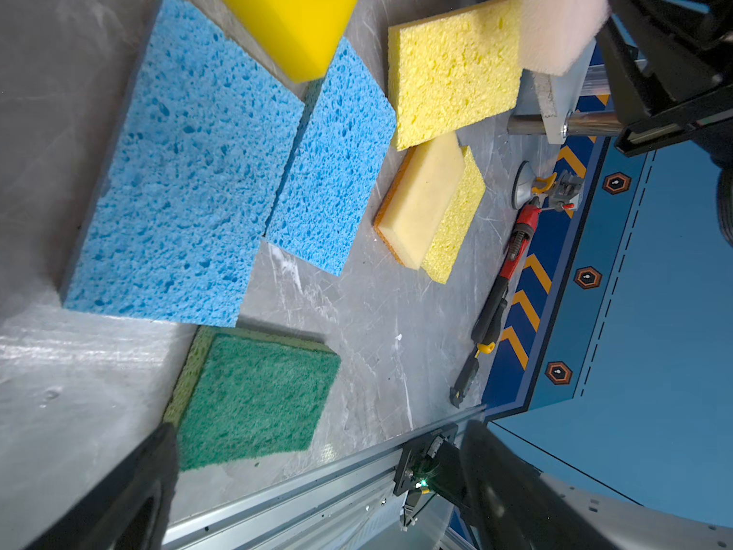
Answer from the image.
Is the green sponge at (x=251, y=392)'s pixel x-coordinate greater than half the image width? No.
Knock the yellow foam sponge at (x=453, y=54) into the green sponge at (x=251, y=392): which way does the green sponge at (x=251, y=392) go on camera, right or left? Left.
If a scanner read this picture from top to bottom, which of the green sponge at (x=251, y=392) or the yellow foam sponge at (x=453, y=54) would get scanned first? The yellow foam sponge.
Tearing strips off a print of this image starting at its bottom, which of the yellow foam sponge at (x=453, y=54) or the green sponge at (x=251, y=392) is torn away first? The green sponge.
